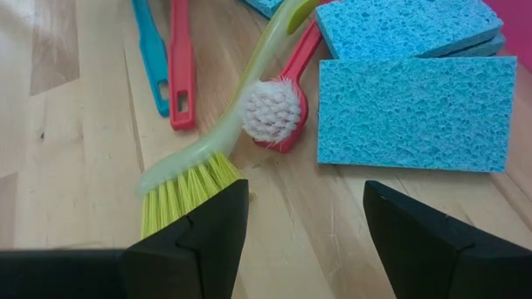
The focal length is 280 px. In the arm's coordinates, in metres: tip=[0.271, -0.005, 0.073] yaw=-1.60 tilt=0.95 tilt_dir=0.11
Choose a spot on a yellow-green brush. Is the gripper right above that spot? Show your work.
Yellow-green brush: at (229, 123)
Spot straight below the gripper: (321, 243)
Gap right in the image ≈ -0.049 m
Gap up in the image ≈ 0.063 m
Image right, in the arm's axes = (cos(yaw), sin(yaw)) = (cos(-1.60), sin(-1.60)) = (-0.029, -1.000)
Image up, in the arm's axes = (-sin(yaw), cos(yaw)) = (1.000, -0.029)
Move = gap right × image right + gap up × image up = -0.049 × (-0.029, -1.000) + 0.063 × (1.000, -0.029) = (0.064, 0.047) m
Goal = tip + move = (0.271, -0.005) + (0.064, 0.047) = (0.335, 0.042) m
Length of the move = √(0.064² + 0.047²) = 0.079 m
Lined up (within 0.02 m)? 0.079 ≥ 0.02, so no
